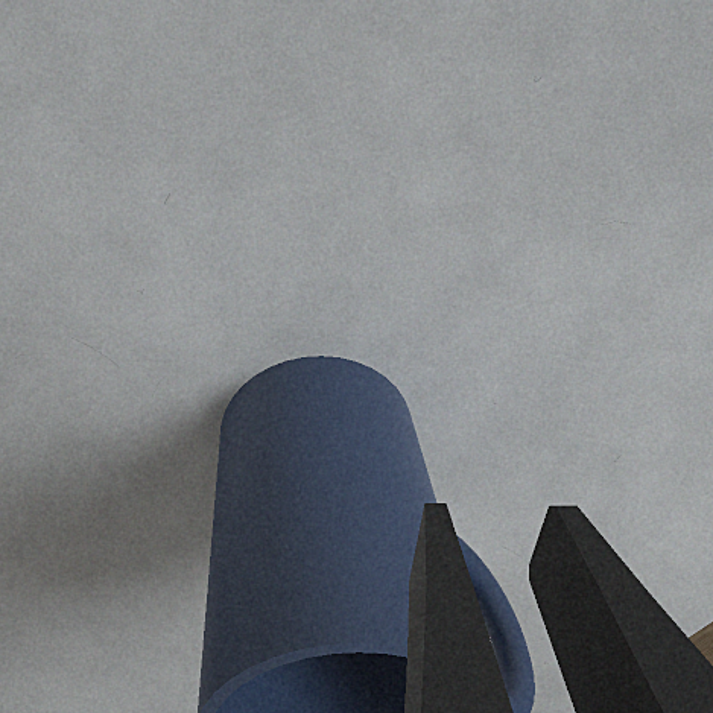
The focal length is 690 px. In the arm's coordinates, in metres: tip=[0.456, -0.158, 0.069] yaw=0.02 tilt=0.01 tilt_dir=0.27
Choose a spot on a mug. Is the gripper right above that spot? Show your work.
Mug: pixel (324, 557)
Where the gripper would land: (378, 237)
Error right in the image ≈ -0.019 m
Error up in the image ≈ -0.041 m
Image right, in the arm's axes = (cos(yaw), sin(yaw)) = (cos(0.02), sin(0.02)) = (1.000, 0.020)
Image up, in the arm's axes = (-sin(yaw), cos(yaw)) = (-0.020, 1.000)
Move = error right × image right + error up × image up = -0.019 × (1.000, 0.020) + (-0.041) × (-0.020, 1.000) = (-0.018, -0.041) m
Goal = tip + move = (0.456, -0.158) + (-0.018, -0.041) = (0.438, -0.199) m
Length of the move = √((-0.018)² + (-0.041)²) = 0.045 m
Lined up (within 0.02 m)? 0.045 ≥ 0.02, so no
